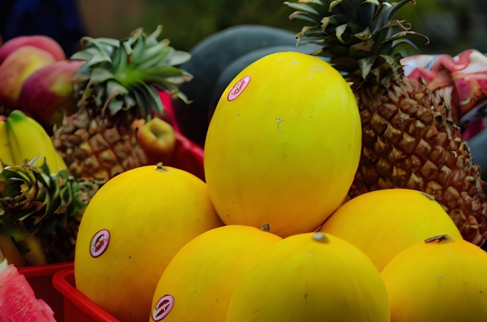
The span of the canary melon near x=283, y=143 from edge to edge is 15 cm.
The pineapple near x=117, y=102 is approximately 12 cm in width.
The overall length of the pineapple crown leaves near x=129, y=72 works out to 16 cm.
